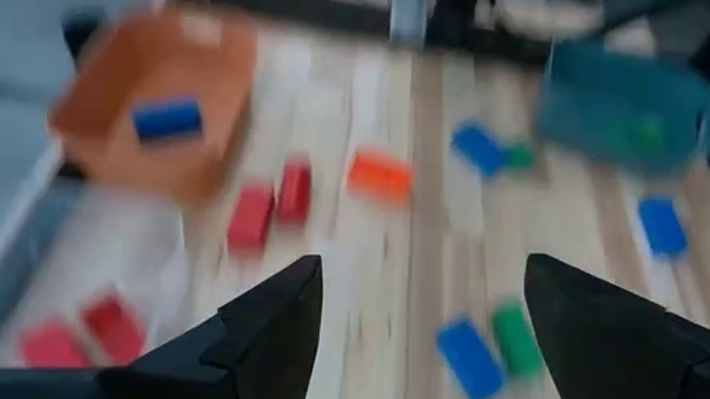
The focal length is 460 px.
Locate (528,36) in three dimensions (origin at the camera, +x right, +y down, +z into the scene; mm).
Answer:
(259, -243, 665)

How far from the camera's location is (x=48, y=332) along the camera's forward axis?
34.3 centimetres

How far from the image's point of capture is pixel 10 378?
0.04 metres

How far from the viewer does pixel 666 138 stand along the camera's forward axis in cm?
58.0

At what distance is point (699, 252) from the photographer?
49.5cm

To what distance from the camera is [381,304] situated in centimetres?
42.3

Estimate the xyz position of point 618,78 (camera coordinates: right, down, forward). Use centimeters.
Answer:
(35.9, -16.4, 60.1)

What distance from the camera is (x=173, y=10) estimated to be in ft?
1.68

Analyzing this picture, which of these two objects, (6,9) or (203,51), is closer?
(203,51)

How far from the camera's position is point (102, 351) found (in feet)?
1.20

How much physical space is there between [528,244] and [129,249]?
39.1cm

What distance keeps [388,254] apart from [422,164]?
0.13 metres

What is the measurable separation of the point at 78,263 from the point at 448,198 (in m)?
0.36

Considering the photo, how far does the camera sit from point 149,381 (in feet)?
0.14

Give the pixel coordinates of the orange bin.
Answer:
(151, 101)

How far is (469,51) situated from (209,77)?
352 millimetres

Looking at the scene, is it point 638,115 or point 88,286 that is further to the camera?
point 638,115

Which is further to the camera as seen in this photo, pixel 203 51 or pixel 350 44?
pixel 350 44
